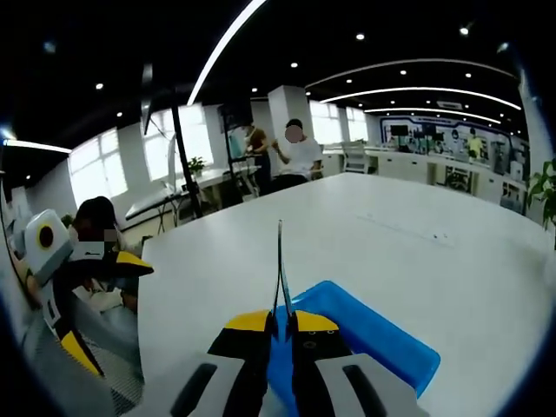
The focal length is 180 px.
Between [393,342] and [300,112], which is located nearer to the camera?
[393,342]

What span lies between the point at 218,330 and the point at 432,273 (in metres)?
0.353

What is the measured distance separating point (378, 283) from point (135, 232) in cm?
425.0

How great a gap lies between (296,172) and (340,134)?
4.548 meters

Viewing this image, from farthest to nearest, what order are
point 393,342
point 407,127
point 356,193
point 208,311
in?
1. point 407,127
2. point 356,193
3. point 208,311
4. point 393,342

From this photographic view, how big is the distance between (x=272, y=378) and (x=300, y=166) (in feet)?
7.221

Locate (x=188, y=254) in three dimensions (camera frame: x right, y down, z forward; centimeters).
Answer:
(-22.8, 7.8, 41.3)

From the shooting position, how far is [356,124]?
18.602 ft

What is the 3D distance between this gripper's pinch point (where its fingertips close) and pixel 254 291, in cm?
16.7

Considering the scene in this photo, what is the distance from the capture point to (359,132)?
5.789 metres

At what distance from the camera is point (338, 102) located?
5.090 meters

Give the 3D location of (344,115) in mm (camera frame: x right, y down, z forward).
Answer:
(2257, -3764, 5351)

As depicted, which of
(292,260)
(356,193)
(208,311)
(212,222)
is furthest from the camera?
(356,193)

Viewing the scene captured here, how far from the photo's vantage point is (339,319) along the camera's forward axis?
7.66 inches

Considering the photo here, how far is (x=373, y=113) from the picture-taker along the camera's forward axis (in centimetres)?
567.8

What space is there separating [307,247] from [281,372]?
0.864 feet

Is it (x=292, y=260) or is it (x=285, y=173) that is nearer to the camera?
(x=292, y=260)

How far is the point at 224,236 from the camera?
482mm

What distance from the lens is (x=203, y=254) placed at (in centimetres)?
40.4

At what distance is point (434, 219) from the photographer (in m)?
0.387

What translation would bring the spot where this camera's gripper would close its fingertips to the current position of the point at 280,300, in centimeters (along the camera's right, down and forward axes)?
(-0.4, 5.1, 12.9)

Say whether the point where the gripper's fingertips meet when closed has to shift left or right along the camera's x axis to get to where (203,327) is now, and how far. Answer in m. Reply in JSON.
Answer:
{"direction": "left", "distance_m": 0.112}

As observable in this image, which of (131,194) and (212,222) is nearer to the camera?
(212,222)

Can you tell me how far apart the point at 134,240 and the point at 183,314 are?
3510 mm

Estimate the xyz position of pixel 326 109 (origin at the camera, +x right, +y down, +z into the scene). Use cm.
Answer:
(150.1, -371.7, 499.5)

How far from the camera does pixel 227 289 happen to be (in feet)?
0.947

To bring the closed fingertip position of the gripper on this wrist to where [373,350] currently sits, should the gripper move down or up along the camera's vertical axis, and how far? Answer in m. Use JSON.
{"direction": "down", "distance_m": 0.077}
